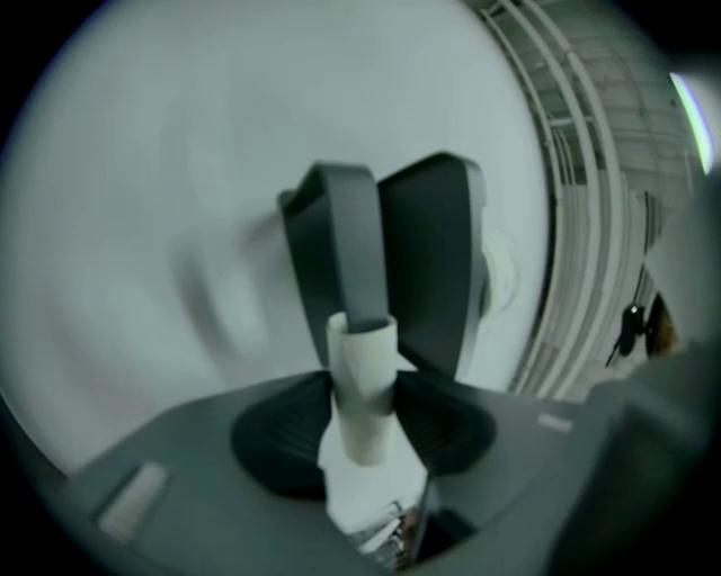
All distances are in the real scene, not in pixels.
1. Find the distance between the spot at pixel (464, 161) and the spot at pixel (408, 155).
around 12.1 centimeters
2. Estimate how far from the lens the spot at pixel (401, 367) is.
around 22.3 centimeters
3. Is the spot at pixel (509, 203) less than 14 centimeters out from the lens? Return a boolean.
false
